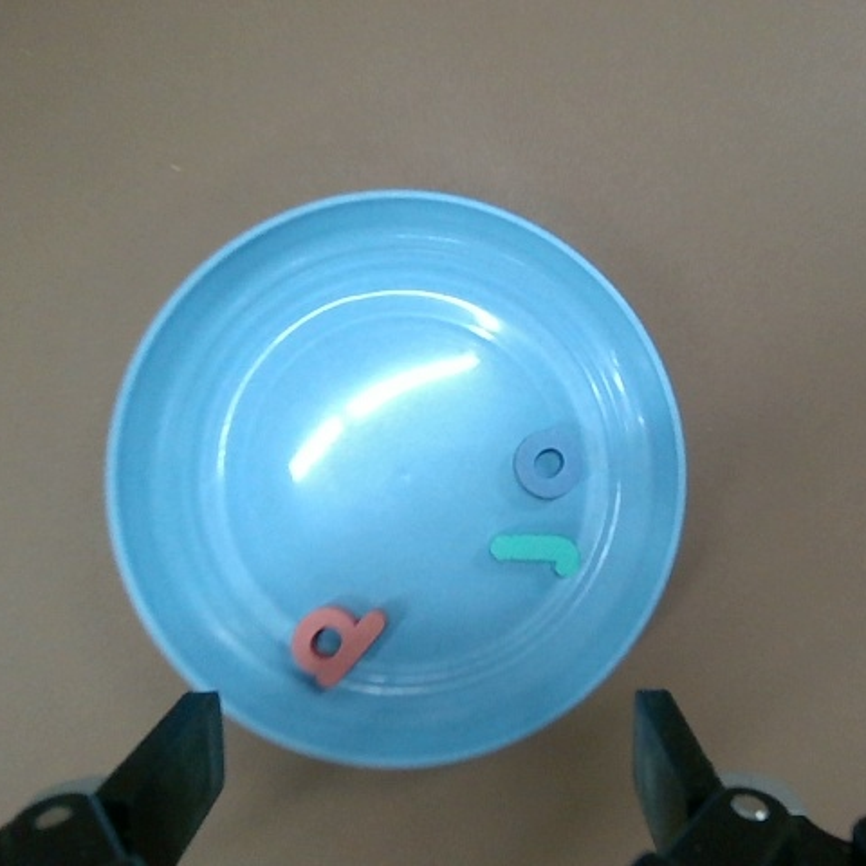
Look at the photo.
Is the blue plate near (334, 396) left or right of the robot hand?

left

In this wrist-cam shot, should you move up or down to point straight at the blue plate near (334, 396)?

up

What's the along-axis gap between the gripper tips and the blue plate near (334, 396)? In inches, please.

3.9 inches

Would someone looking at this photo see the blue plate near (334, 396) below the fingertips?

no

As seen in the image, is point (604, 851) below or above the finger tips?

below

